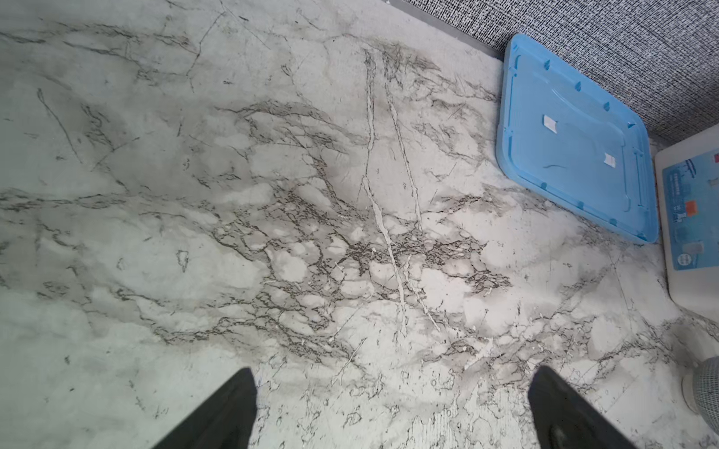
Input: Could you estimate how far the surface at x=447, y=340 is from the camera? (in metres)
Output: 0.305
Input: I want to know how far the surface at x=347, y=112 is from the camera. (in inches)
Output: 12.9
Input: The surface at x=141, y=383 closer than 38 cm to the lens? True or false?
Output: True.
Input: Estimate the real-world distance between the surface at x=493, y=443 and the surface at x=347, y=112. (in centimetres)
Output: 35.7
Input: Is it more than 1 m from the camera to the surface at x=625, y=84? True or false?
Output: False.
